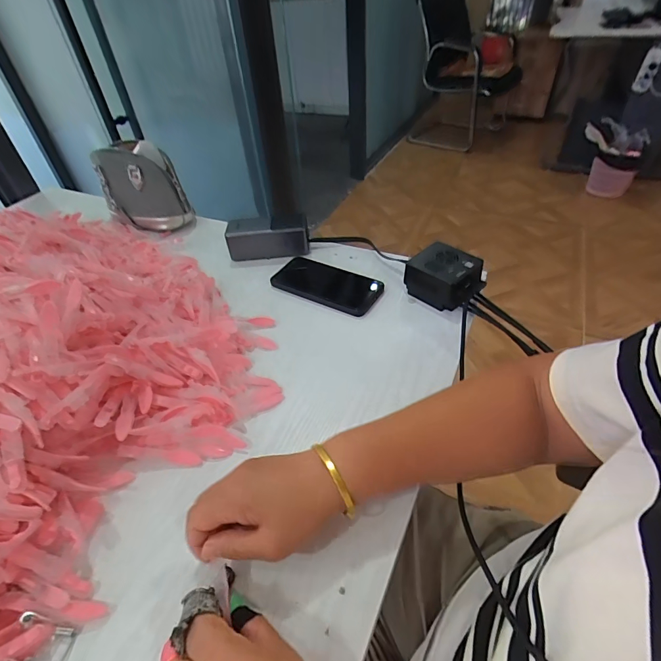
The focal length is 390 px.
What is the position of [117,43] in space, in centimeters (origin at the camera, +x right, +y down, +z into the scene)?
(-83.3, -112.1, 151.6)

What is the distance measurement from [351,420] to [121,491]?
0.229 meters

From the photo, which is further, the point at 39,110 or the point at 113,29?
the point at 39,110

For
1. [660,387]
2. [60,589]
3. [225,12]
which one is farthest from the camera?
[225,12]

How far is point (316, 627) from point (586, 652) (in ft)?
0.554

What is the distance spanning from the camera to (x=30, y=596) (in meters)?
0.292

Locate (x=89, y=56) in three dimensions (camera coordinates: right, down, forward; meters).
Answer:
(-0.923, -1.049, 1.483)

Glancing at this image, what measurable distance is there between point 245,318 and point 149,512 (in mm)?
250

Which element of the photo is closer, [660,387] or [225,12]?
[660,387]

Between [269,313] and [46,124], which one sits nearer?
[269,313]

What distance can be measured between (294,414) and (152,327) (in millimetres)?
199

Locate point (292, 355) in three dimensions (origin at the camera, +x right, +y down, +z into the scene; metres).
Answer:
(-0.046, 0.031, 0.477)

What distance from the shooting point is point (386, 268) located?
23.22 inches

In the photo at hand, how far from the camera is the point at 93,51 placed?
1481 millimetres

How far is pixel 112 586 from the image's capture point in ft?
1.002

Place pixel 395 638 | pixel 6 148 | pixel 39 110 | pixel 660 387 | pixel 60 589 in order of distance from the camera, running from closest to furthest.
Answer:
pixel 660 387
pixel 60 589
pixel 395 638
pixel 6 148
pixel 39 110

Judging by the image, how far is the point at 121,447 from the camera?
37.6cm

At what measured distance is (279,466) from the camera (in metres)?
0.307

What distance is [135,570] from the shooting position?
31.4 cm

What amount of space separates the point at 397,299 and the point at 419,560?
0.316 meters

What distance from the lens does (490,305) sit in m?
0.501

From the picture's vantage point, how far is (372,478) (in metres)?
0.301

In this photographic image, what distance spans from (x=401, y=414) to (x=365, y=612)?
0.144m
